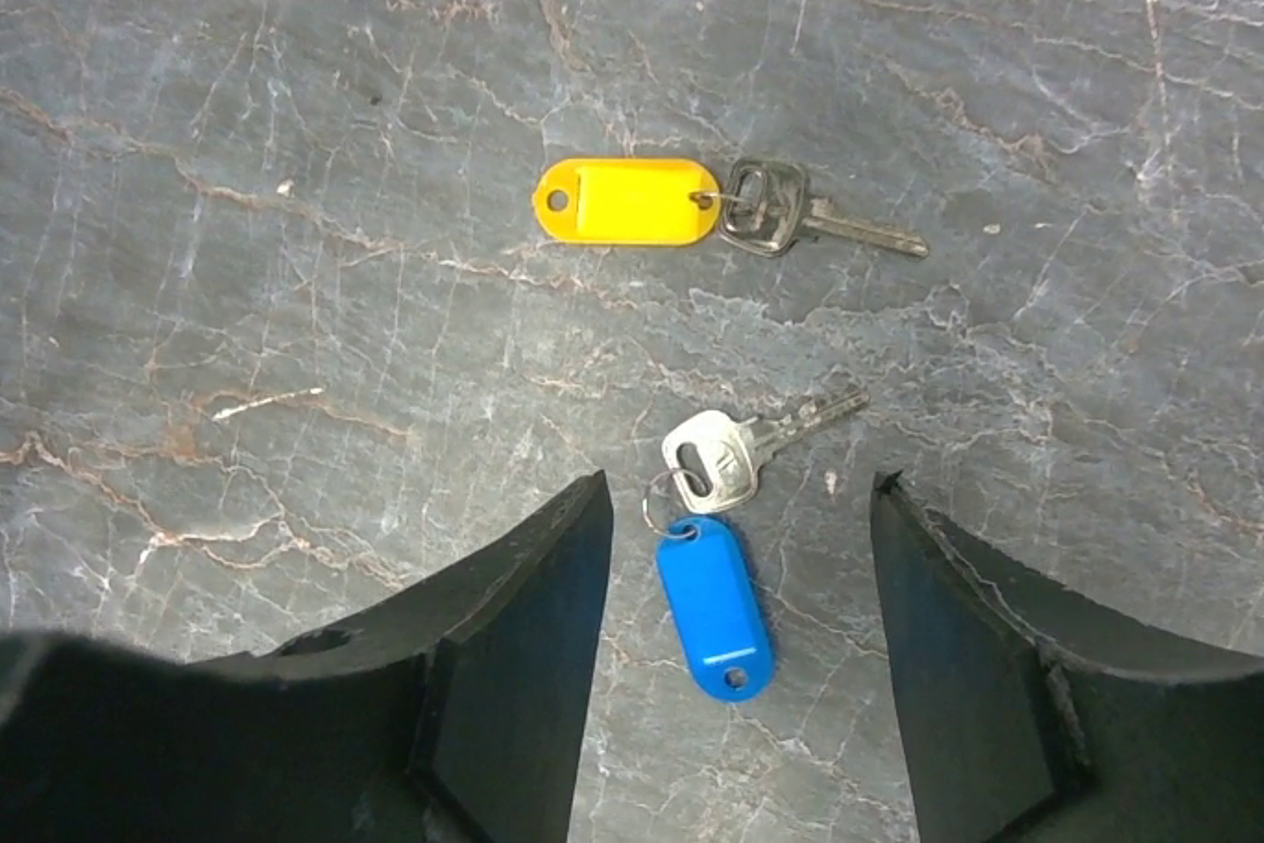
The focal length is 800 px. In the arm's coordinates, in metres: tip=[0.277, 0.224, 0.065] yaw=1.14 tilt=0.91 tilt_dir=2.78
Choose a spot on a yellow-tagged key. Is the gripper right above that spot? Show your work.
Yellow-tagged key: at (607, 200)
Where the gripper would land: (761, 473)
Offset right in the picture ≈ -0.039 m
Offset up in the picture ≈ 0.070 m
Picture right, in the arm's axes = (cos(yaw), sin(yaw)) = (cos(1.14), sin(1.14)) = (0.418, 0.909)
Picture up, in the arm's axes = (-sin(yaw), cos(yaw)) = (-0.909, 0.418)
Move = offset right × picture right + offset up × picture up = -0.039 × (0.418, 0.909) + 0.070 × (-0.909, 0.418) = (-0.080, -0.006) m
New position = tip + move = (0.277, 0.224) + (-0.080, -0.006) = (0.197, 0.218) m
Length of the move = √((-0.080)² + (-0.006)²) = 0.080 m
Lined up (within 0.02 m)? 0.080 ≥ 0.02, so no
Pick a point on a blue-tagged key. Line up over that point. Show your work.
Blue-tagged key: at (701, 561)
Where the gripper would land: (761, 473)
Offset right in the picture ≈ -0.015 m
Offset up in the picture ≈ -0.021 m
Picture right, in the arm's axes = (cos(yaw), sin(yaw)) = (cos(1.14), sin(1.14)) = (0.418, 0.909)
Picture up, in the arm's axes = (-sin(yaw), cos(yaw)) = (-0.909, 0.418)
Move = offset right × picture right + offset up × picture up = -0.015 × (0.418, 0.909) + (-0.021) × (-0.909, 0.418) = (0.013, -0.022) m
New position = tip + move = (0.277, 0.224) + (0.013, -0.022) = (0.290, 0.202) m
Length of the move = √(0.013² + (-0.022)²) = 0.026 m
Already lined up (within 0.02 m)? 0.026 ≥ 0.02, so no
